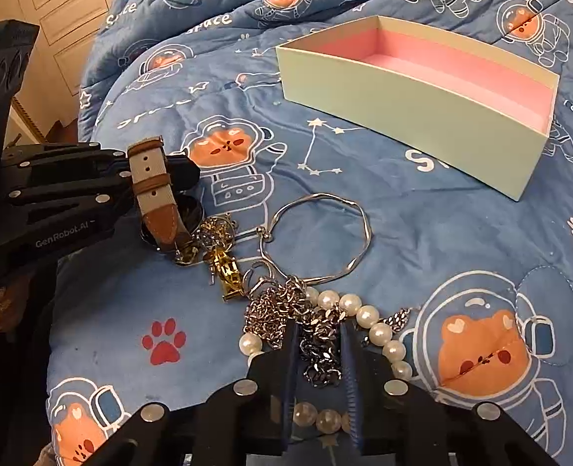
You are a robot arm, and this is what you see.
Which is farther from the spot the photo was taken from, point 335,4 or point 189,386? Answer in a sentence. Point 335,4 is the more distant one.
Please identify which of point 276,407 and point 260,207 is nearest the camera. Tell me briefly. Closer: point 276,407
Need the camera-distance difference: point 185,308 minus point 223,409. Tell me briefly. 0.071m behind.
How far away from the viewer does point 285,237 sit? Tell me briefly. Looks like 0.153m.
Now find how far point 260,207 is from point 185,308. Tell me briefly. roughly 0.067m
